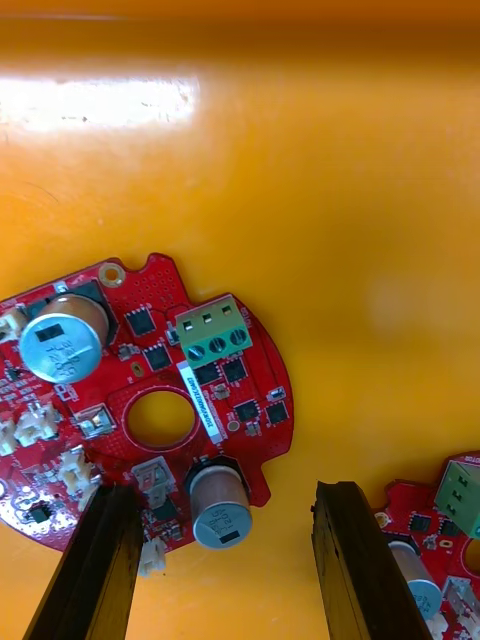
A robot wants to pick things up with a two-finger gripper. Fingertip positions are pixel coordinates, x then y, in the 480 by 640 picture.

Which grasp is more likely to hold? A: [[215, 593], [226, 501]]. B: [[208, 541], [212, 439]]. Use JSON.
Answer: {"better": "B", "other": "finger_hits_object"}

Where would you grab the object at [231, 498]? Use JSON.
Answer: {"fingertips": [[149, 508], [277, 476]]}

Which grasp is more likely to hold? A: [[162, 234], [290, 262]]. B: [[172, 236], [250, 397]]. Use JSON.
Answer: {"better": "B", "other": "misses"}

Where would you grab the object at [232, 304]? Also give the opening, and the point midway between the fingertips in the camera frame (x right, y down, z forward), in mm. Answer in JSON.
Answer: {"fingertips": [[178, 270], [236, 375]], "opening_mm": 32, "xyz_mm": [-5, 4, 100]}

